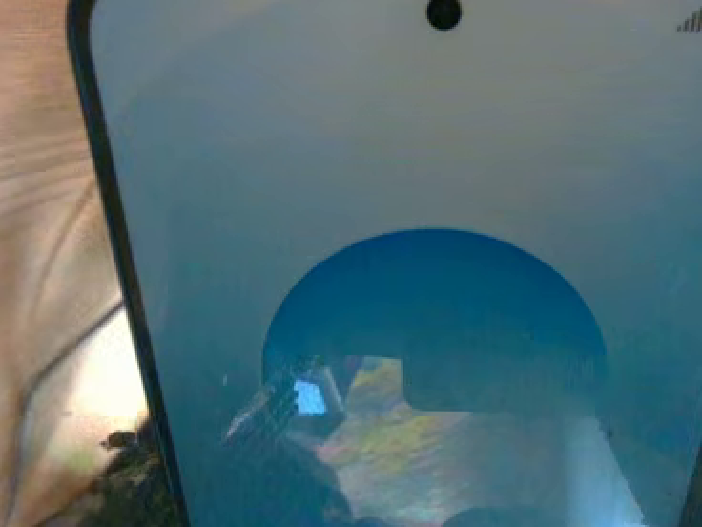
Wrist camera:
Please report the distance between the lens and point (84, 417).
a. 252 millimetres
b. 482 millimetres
b

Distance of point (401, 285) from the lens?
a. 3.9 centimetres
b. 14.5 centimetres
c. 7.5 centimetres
c

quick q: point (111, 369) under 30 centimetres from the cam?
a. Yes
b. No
b

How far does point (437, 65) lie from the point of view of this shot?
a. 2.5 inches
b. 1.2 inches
a

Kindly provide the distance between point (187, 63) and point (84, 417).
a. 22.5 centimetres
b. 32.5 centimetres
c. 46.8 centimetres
c

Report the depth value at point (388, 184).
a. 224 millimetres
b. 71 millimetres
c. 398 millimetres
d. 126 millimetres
b

